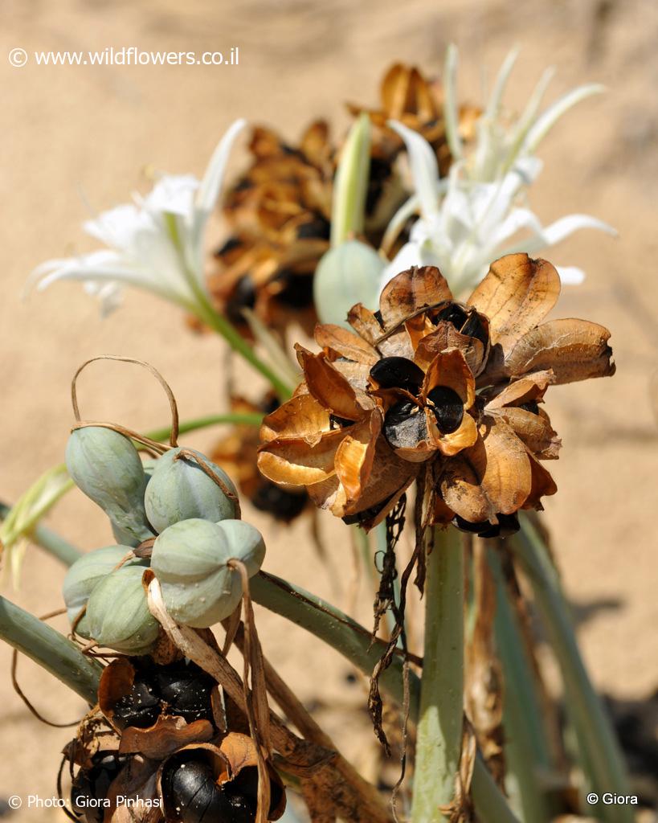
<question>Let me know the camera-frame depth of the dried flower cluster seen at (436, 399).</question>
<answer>The dried flower cluster seen at (436, 399) lies at roughly 33 cm from the camera.</answer>
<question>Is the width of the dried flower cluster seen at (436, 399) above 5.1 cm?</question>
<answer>Yes.</answer>
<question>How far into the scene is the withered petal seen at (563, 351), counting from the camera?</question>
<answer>The camera is separated from the withered petal seen at (563, 351) by 33 cm.</answer>
